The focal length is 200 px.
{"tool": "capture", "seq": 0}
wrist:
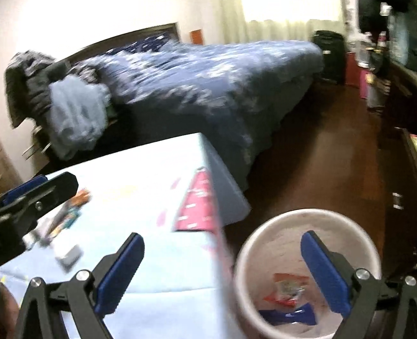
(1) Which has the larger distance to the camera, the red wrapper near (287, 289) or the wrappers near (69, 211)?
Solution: red wrapper
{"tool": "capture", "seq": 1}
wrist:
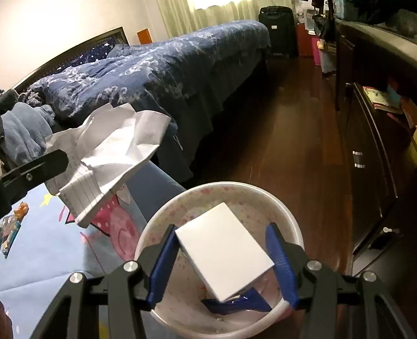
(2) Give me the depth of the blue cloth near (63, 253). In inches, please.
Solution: 6.7
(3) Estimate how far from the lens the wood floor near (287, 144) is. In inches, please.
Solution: 37.4
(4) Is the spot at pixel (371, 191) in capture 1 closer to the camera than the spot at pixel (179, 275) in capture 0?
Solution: No
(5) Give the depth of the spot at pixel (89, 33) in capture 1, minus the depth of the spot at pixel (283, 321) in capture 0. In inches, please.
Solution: 61.2
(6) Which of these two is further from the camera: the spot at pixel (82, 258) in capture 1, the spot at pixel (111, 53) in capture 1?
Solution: spot at pixel (111, 53) in capture 1
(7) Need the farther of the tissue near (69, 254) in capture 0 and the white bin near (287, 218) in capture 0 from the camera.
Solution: white bin
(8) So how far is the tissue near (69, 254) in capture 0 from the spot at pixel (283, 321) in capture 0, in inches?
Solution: 17.0
